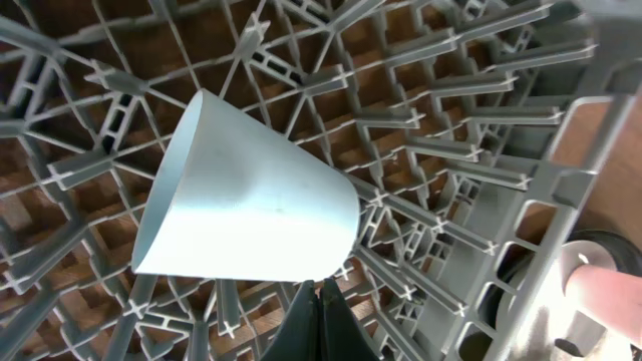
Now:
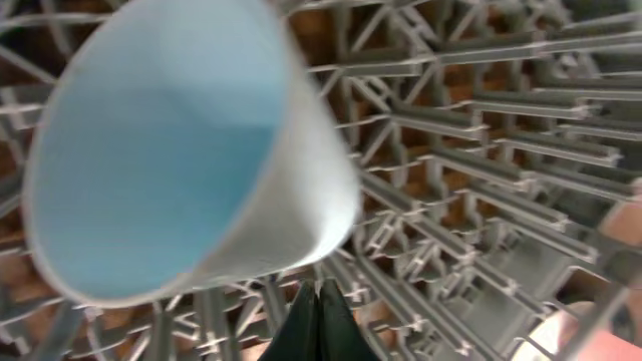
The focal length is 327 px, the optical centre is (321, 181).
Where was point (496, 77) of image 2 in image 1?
[402, 36]
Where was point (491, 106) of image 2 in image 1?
[396, 62]
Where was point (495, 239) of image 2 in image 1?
[451, 191]
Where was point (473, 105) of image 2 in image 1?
[384, 66]
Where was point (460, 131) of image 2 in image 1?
[333, 84]
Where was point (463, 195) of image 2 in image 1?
[404, 154]
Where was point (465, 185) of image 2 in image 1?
[402, 143]
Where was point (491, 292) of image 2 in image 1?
[459, 244]
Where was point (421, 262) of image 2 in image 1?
[376, 226]
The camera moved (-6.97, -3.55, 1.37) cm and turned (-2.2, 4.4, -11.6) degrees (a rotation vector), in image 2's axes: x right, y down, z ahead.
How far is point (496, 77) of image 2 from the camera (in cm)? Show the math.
Same point in image 1: (402, 36)
Lens distortion: small
Corrected for the turn = (402, 36) rotated by (2.2, -4.4, 11.6) degrees = (406, 41)
Shift in x = 406 - 496 = -90 px
Pixels from centre = 406 - 321 = 85 px
Depth = (focal length * move right - pixels from centre * move ahead) / shift = (327 * (-6.97) - 85 * 1.37) / (-90) = (-2279.19 - 116.45) / (-90) = -2395.64 / (-90) = 26.6 cm
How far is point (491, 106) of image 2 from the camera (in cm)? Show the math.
Same point in image 1: (396, 62)
Lens distortion: small
Corrected for the turn = (396, 62) rotated by (2.2, -4.4, 11.6) degrees = (394, 65)
Shift in x = 394 - 491 = -97 px
Pixels from centre = 394 - 321 = 73 px
Depth = (focal length * move right - pixels from centre * move ahead) / shift = (327 * (-6.97) - 73 * 1.37) / (-97) = (-2279.19 - 100.01) / (-97) = -2379.2 / (-97) = 24.5 cm
